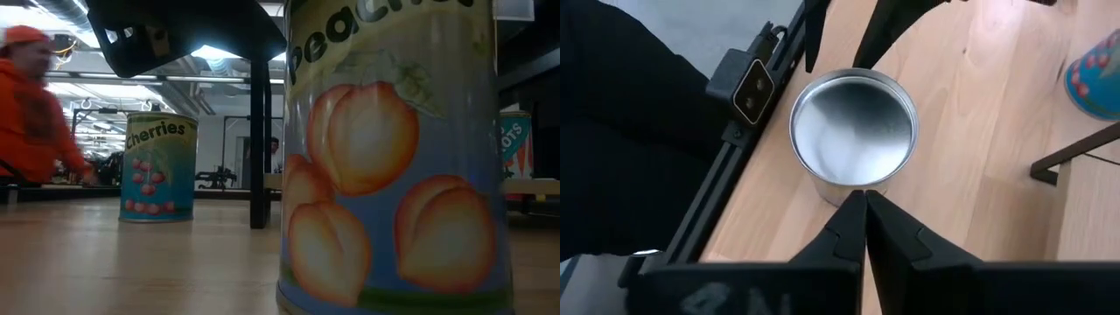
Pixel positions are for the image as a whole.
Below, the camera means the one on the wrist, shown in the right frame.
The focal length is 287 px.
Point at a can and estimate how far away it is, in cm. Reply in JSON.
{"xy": [853, 131], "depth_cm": 15.1}
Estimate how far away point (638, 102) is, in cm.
42.7
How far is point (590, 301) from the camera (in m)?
0.966
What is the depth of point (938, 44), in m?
0.277
